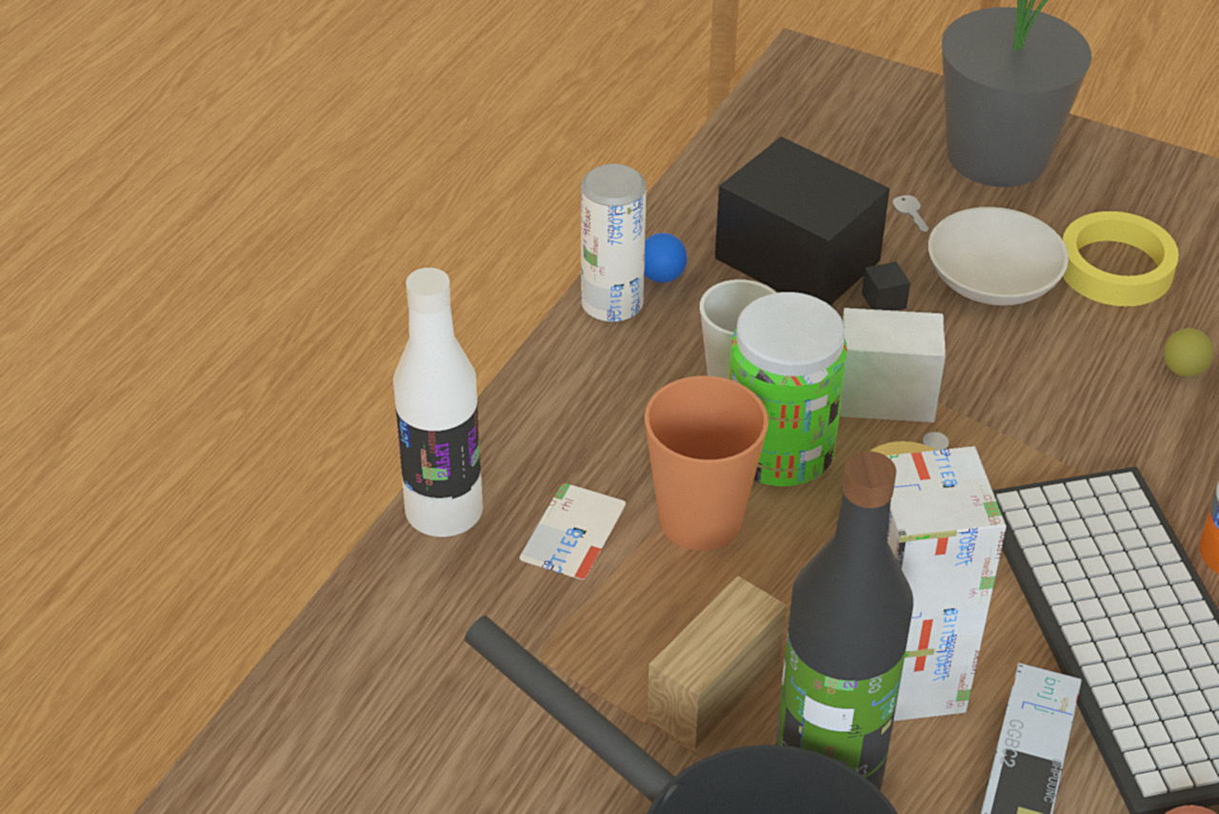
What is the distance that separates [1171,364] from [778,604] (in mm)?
456

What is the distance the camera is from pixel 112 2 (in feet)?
10.55

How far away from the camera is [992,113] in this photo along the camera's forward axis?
5.882ft

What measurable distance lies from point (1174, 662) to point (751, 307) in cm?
40.2

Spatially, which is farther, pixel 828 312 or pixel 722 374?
pixel 722 374

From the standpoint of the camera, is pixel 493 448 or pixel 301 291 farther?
pixel 301 291

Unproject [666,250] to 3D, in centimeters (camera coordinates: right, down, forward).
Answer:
(4.8, -13.4, 173.4)

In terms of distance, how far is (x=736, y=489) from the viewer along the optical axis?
149.4 cm

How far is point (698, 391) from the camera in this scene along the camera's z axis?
5.006 ft

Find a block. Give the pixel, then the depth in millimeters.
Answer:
[715,661], 1389 millimeters

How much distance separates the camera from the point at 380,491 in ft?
8.10

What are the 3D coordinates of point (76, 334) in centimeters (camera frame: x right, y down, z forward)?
(-69.8, -9.5, 266.4)

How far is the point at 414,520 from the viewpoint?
5.091ft

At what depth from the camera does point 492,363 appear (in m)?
2.63

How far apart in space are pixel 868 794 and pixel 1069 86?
2.484 feet

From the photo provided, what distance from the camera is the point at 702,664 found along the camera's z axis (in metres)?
1.39

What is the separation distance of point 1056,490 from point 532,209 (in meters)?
1.41

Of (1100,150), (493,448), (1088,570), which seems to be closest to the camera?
(1088,570)

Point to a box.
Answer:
[892,364]
